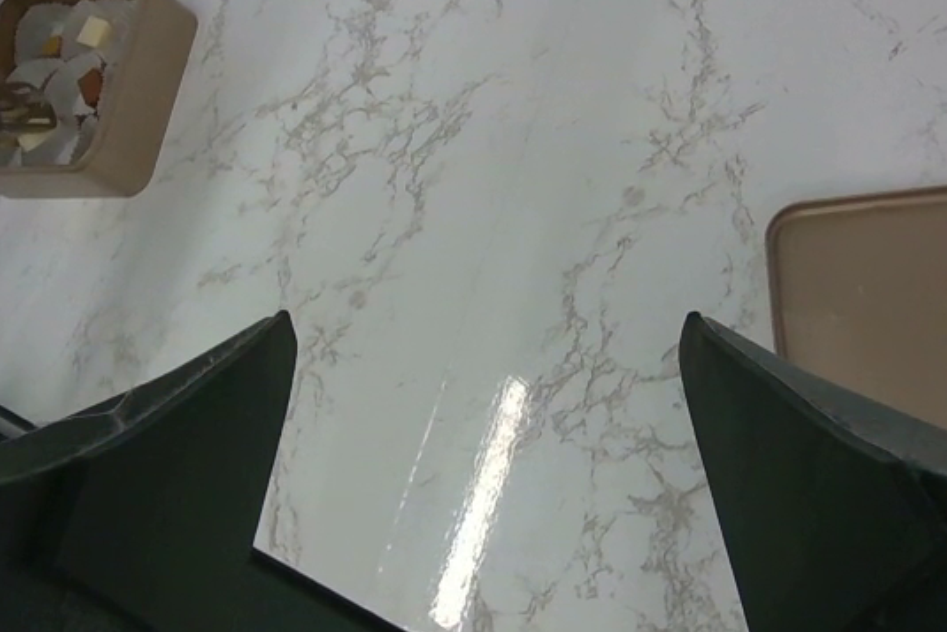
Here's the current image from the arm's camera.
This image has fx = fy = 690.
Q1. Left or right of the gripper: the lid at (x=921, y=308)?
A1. Right.

